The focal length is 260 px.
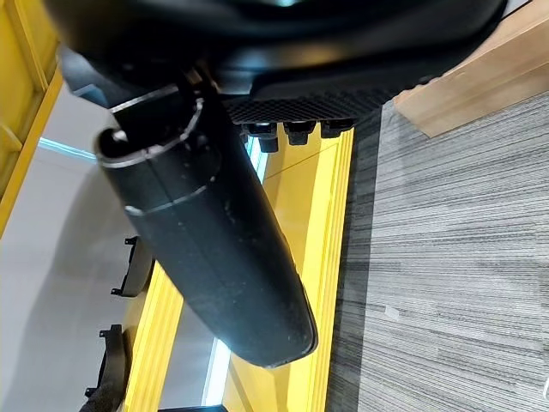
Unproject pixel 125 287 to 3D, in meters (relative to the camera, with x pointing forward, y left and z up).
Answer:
(0.538, 0.306, -0.152)

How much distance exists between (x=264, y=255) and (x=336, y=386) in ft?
2.932

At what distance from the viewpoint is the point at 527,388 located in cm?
45.2

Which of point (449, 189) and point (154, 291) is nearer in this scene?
point (154, 291)

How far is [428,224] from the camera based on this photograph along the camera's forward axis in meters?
0.701

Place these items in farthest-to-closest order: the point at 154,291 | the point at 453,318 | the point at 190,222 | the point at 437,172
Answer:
the point at 437,172, the point at 453,318, the point at 154,291, the point at 190,222

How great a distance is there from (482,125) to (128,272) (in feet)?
2.962

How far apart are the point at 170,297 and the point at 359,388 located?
598 mm

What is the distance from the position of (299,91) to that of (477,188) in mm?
747

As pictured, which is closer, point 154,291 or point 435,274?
point 154,291

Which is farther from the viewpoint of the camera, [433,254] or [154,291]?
[433,254]

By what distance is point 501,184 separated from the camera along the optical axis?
58.5 cm

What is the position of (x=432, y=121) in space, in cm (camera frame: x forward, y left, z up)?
(69.5, -42.6, 24.9)

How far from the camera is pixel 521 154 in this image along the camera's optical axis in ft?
1.860

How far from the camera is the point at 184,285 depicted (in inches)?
2.94

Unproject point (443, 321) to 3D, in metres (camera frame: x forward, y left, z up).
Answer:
(0.602, -0.396, -0.248)

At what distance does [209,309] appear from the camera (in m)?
0.079

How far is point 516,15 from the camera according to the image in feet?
1.499

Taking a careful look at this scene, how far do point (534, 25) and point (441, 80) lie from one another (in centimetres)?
16.2

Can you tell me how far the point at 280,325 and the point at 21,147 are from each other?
0.869 meters

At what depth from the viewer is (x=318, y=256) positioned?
0.682 m

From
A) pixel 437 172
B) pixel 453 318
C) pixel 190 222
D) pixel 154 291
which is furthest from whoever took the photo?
pixel 437 172

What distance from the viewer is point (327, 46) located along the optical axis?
49 mm
